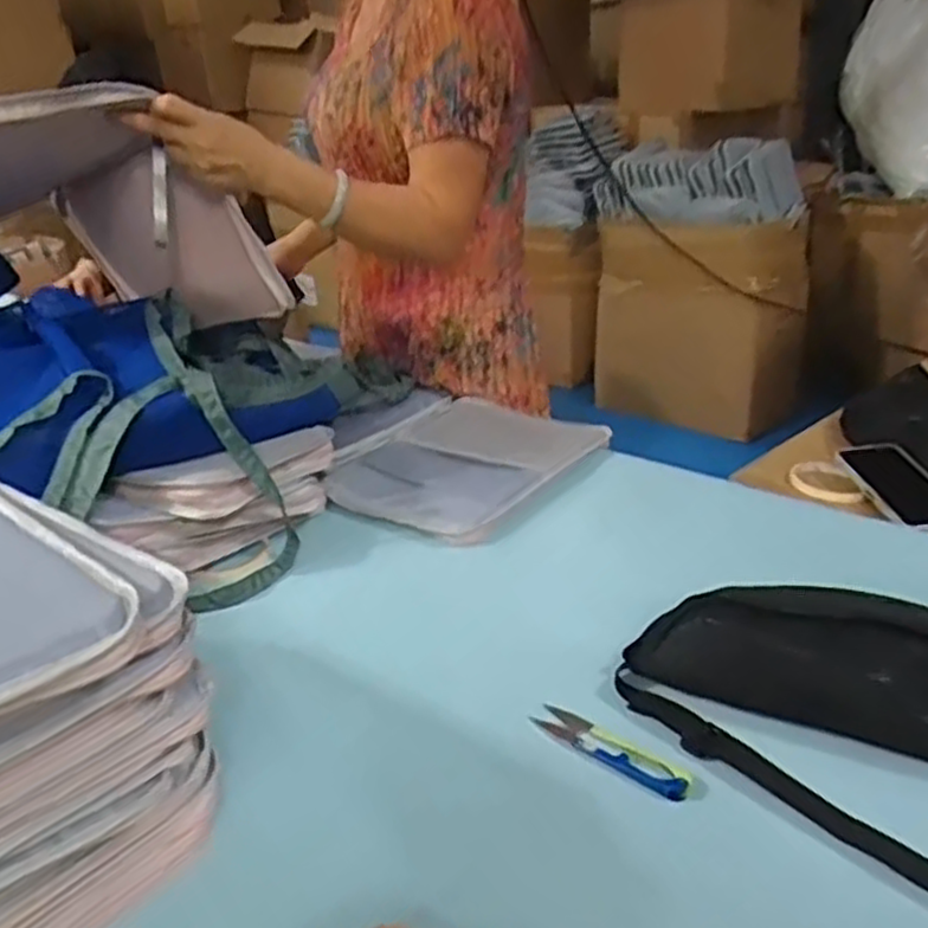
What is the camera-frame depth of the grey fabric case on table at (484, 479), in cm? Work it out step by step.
Opposite edges: (324, 485), (609, 430)
Physical size parallel to the image plane ≈ 33.4 cm
Apparent size = √((609 - 324)² + (485 - 430)²) = 290 px
Focal length ≈ 850 px
Depth = focal length × physical size / apparent size = 850 × 33.4 / 290 = 97.9 cm
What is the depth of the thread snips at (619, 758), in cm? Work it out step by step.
Opposite edges: (531, 717), (685, 799)
Physical size parallel to the image plane ≈ 11.8 cm
Apparent size = √((685 - 531)² + (799 - 717)²) = 174 px
Depth = focal length × physical size / apparent size = 850 × 11.8 / 174 = 57.6 cm
